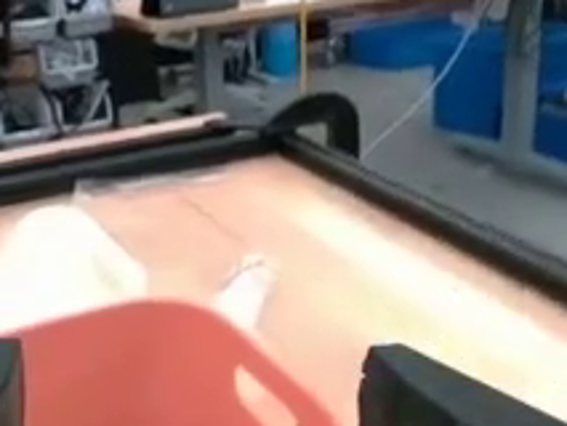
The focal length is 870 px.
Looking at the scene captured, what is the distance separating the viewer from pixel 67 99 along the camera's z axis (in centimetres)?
248.6

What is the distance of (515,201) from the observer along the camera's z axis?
3301 mm

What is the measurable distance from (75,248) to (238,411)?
15.5 cm

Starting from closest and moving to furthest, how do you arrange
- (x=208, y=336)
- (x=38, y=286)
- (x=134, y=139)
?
1. (x=208, y=336)
2. (x=38, y=286)
3. (x=134, y=139)

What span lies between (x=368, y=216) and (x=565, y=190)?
2.83 meters

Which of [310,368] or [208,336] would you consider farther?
[310,368]

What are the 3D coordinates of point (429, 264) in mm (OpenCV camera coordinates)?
(90, 34, 589)

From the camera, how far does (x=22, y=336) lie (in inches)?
13.54

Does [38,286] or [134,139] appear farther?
[134,139]

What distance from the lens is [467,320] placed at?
51.2cm

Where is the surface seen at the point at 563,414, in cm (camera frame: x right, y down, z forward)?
(12.3, 9.2, 42.5)

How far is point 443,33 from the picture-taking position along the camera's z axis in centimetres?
427.8

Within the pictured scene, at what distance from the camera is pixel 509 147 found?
3.61 m

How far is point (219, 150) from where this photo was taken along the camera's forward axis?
84.4 centimetres

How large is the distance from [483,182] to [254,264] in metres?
2.99

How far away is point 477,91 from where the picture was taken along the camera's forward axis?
12.233 ft

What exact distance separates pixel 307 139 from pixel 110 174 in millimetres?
191

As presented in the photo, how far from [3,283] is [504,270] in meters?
0.31

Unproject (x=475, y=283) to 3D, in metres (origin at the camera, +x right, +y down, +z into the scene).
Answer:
(0.112, 0.043, 0.559)

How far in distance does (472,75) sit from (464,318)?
333.7 cm

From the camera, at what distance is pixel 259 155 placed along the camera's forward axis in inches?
33.80

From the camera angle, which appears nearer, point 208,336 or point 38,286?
point 208,336

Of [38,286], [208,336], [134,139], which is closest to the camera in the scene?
[208,336]
